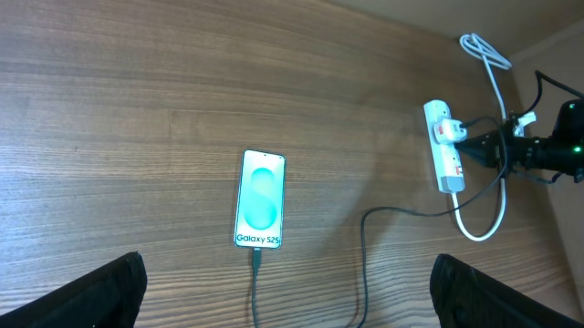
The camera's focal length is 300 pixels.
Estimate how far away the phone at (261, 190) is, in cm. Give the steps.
True size ≈ 14.4 cm
Edge pixels: (257, 247), (264, 152)
Size in the image = √((264 - 257)² + (247 - 152)²) = 95 px
Distance from the camera = focal length × true size / size in the image = 300 × 14.4 / 95 = 45.5 cm
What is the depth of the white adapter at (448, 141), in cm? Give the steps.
True size ≈ 20.1 cm
Edge pixels: (441, 101), (457, 191)
Size in the image = √((457 - 441)² + (191 - 101)²) = 91 px
Distance from the camera = focal length × true size / size in the image = 300 × 20.1 / 91 = 66.3 cm
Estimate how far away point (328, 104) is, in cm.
55.3
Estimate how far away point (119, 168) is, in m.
0.382
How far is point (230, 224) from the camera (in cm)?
42.4
